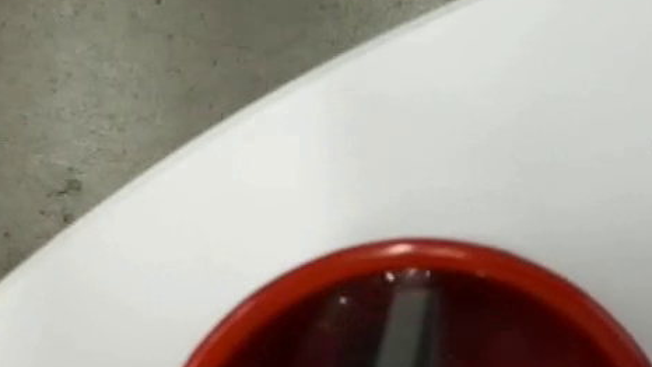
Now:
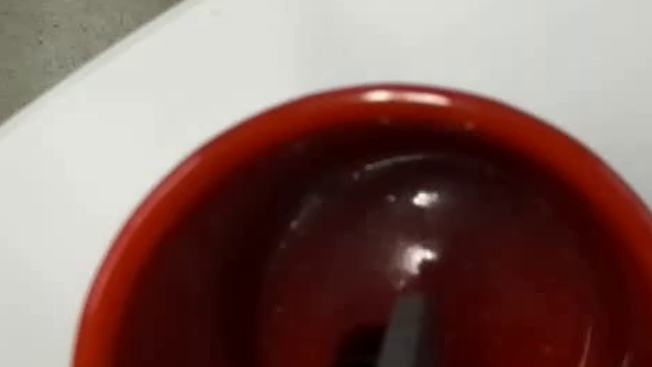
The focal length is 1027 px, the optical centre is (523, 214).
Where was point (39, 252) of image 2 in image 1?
[94, 349]
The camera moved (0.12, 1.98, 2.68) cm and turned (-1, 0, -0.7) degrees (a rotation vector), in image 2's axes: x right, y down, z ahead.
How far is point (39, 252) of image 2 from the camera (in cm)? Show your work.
Same point in image 1: (94, 349)
Lens distortion: small
Without the rotation = (94, 349) rotated by (1, 0, 0.7) degrees = (93, 326)
Shift in y = 326 - 252 = 74 px
Pixels from centre = 326 - 214 = 112 px
Depth = (focal length * move down - pixels from centre * move ahead) / shift = (1027 * 1.98 - 112 * 2.68) / 74 = (2033.46 - 300.16) / 74 = 1733.3 / 74 = 23.4 cm
